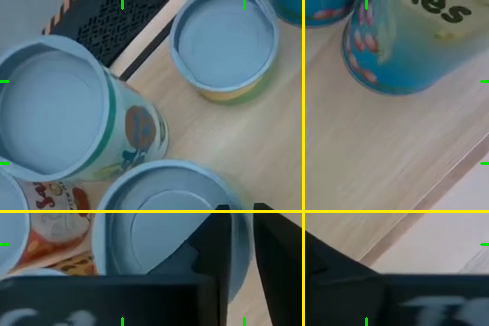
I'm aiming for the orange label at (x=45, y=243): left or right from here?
left
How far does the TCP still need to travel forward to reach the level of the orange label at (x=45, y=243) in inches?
1.7
